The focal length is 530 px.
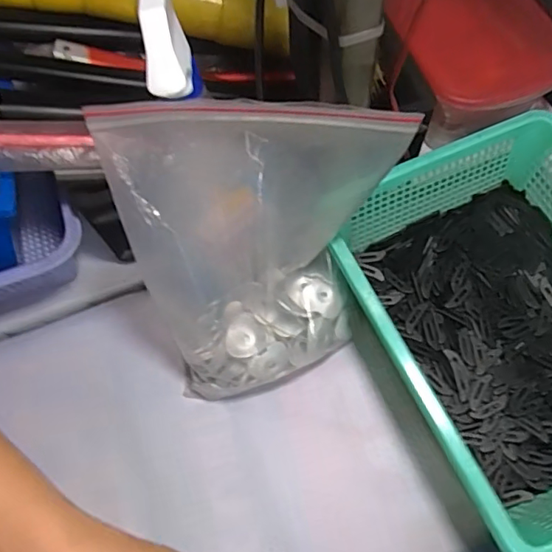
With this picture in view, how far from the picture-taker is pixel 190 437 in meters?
0.46

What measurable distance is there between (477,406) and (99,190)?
0.36 metres

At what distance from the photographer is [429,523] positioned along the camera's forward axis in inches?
15.75

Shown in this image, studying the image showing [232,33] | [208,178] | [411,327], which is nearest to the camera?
[208,178]

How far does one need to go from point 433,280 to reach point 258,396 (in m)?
0.19

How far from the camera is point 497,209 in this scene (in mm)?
509

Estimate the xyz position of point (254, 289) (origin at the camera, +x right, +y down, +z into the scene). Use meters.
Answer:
(-0.018, 0.012, 0.455)

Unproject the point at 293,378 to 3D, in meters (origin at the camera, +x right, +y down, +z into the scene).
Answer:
(0.016, 0.092, 0.472)

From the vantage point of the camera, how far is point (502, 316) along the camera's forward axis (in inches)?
18.14

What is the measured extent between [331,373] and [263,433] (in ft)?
0.26

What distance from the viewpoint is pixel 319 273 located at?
0.45m

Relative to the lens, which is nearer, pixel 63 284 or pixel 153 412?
pixel 153 412

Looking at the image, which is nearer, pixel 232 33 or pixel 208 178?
pixel 208 178

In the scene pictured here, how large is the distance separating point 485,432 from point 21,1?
0.57 metres

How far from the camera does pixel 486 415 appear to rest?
0.43 meters

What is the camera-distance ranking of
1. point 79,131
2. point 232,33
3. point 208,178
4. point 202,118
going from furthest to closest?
point 232,33 → point 79,131 → point 208,178 → point 202,118

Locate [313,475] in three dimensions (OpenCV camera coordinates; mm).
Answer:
(31, 165, 436)

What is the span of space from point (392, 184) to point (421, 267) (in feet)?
0.28

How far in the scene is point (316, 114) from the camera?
1.011 feet

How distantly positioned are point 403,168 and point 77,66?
316 millimetres

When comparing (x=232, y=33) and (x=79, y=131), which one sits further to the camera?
(x=232, y=33)

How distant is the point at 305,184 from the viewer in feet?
1.20

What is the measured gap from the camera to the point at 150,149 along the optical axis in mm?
316
